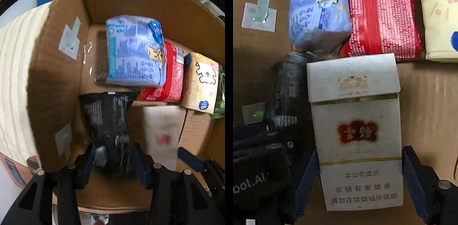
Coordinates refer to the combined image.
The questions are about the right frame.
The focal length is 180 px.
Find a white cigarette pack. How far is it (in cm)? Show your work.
Pixel: (358, 130)
Edge pixels: (315, 138), (400, 129)
Size in pixels = √((400 − 315)² + (138 − 129)²) = 85 px
True size ≈ 5.6 cm
Distance from the camera = focal length × true size / size in pixels = 180 × 5.6 / 85 = 11.9 cm
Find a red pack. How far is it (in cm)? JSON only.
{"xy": [381, 10], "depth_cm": 12.3}
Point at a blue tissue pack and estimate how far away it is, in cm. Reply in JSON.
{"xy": [318, 1], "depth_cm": 12.1}
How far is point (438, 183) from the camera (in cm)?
7.4
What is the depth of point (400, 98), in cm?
16.1
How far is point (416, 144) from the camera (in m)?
0.159
